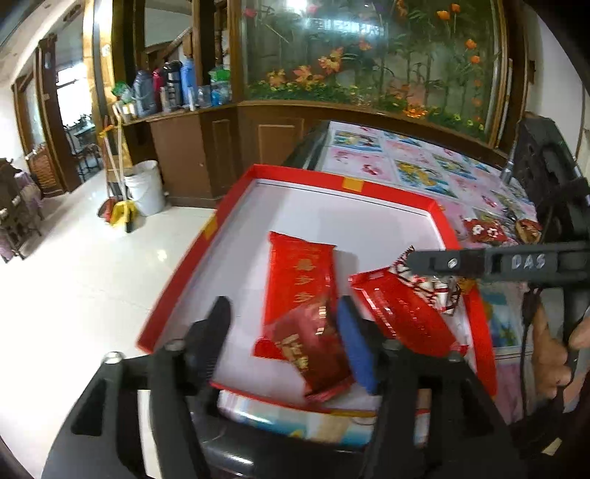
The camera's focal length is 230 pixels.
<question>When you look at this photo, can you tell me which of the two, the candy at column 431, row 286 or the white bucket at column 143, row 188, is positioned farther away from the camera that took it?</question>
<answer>The white bucket.</answer>
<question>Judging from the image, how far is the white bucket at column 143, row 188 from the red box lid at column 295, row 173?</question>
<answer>Approximately 160.4 cm.</answer>
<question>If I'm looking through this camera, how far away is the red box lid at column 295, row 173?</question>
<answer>Approximately 29.3 cm.</answer>
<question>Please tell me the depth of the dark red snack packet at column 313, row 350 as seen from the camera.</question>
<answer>Approximately 12.4 cm.</answer>
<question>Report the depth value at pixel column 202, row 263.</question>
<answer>Approximately 19.1 cm.</answer>
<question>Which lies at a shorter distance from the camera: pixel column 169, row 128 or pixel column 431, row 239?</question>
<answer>Pixel column 431, row 239.</answer>
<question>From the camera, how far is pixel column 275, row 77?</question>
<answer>Approximately 113.7 cm.</answer>
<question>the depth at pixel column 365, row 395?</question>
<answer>Approximately 11.9 cm.</answer>
